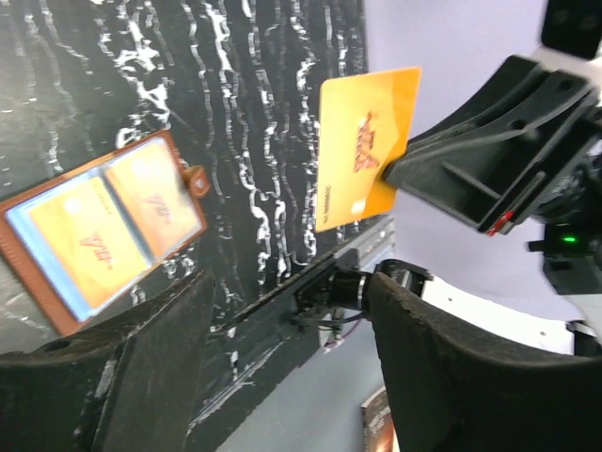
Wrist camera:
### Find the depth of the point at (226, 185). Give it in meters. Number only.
0.400

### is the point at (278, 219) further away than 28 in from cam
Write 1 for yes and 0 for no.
0

